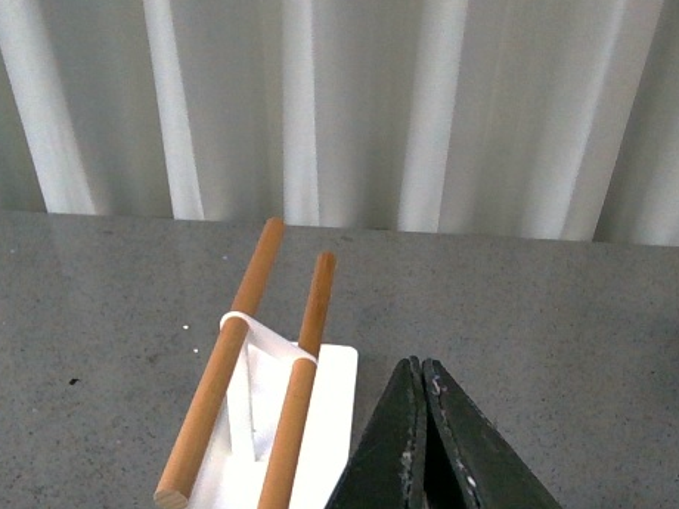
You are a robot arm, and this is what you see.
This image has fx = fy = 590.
From the camera's point of view, is pixel x=251, y=412 or pixel x=111, y=384 farther away? Answer: Pixel x=111, y=384
which is deeper pixel x=532, y=173 or pixel x=157, y=34 Answer: Pixel x=532, y=173
Which is the far one, pixel x=95, y=295 or pixel x=496, y=443? Answer: Pixel x=95, y=295
